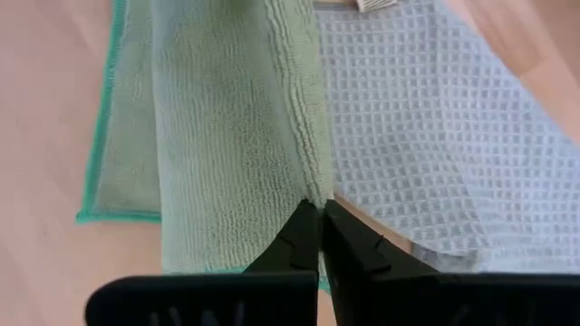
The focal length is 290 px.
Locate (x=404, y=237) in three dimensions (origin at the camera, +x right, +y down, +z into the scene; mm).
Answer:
(70, 45, 182)

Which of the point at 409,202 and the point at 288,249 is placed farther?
the point at 409,202

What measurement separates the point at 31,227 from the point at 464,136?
0.854 ft

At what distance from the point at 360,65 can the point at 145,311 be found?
181 millimetres

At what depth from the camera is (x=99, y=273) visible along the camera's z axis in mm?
162

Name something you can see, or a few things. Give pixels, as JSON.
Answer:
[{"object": "green towel", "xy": [311, 186]}]

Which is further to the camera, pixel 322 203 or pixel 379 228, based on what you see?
pixel 379 228

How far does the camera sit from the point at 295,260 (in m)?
0.06

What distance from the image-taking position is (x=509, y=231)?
0.591ft

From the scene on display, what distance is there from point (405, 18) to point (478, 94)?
0.07 m

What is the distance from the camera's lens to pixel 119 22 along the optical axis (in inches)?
6.75

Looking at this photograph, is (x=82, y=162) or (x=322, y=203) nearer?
(x=322, y=203)

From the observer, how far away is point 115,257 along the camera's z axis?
0.16 meters

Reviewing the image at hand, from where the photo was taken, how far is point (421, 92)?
0.616 feet

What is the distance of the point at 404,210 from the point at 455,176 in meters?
0.04

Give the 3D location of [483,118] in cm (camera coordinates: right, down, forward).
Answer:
(12.5, -3.1, 19.0)

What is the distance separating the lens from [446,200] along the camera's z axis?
169 millimetres

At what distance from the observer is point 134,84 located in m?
0.17
